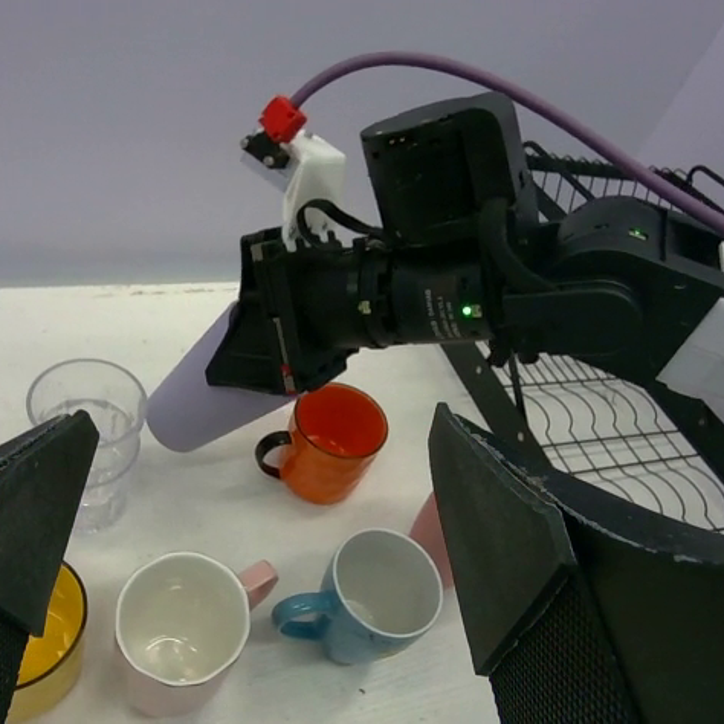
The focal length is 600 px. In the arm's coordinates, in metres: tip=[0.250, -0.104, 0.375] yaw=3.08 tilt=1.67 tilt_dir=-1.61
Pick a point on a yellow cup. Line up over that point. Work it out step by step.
Yellow cup: at (51, 685)
Where the gripper would land: below the image
Error right in the image ≈ -0.073 m
Error up in the image ≈ 0.045 m
Image right, in the arm's axes = (cos(yaw), sin(yaw)) = (cos(3.08), sin(3.08)) = (-0.998, 0.062)
Image up, in the arm's axes = (-sin(yaw), cos(yaw)) = (-0.062, -0.998)
Move = error right × image right + error up × image up = -0.073 × (-0.998, 0.062) + 0.045 × (-0.062, -0.998) = (0.070, -0.049) m
Target = tip + move = (0.250, -0.104) + (0.070, -0.049) = (0.320, -0.153) m
Length of the move = √(0.070² + (-0.049)²) = 0.085 m
Already lined up (within 0.02 m)? 0.085 ≥ 0.02, so no
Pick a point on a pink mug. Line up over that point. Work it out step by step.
Pink mug: at (182, 605)
Where the gripper would land: below the image
Error right in the image ≈ 0.002 m
Error up in the image ≈ 0.099 m
Image right, in the arm's axes = (cos(yaw), sin(yaw)) = (cos(3.08), sin(3.08)) = (-0.998, 0.062)
Image up, in the arm's axes = (-sin(yaw), cos(yaw)) = (-0.062, -0.998)
Move = error right × image right + error up × image up = 0.002 × (-0.998, 0.062) + 0.099 × (-0.062, -0.998) = (-0.008, -0.099) m
Target = tip + move = (0.250, -0.104) + (-0.008, -0.099) = (0.242, -0.203) m
Length of the move = √((-0.008)² + (-0.099)²) = 0.099 m
Already lined up (within 0.02 m)? 0.099 ≥ 0.02, so no
